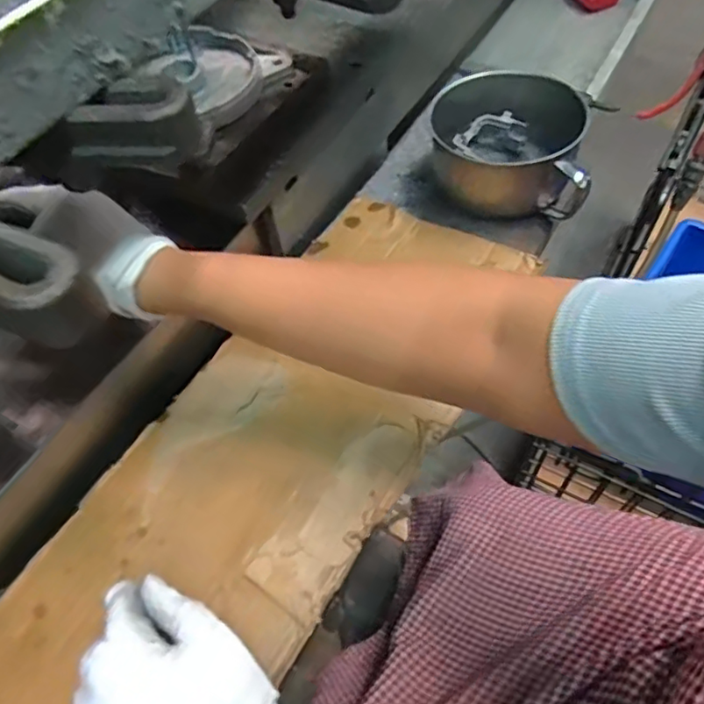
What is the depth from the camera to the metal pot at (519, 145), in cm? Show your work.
Edges: (430, 125), (588, 125)
Actual size parallel to the image plane ≈ 15.6 cm
Size in the image = 588 - 430 = 158 px
Focal length ≈ 590 px
Depth = focal length · actual size / size in the image = 590 · 15.6 / 158 = 58.3 cm
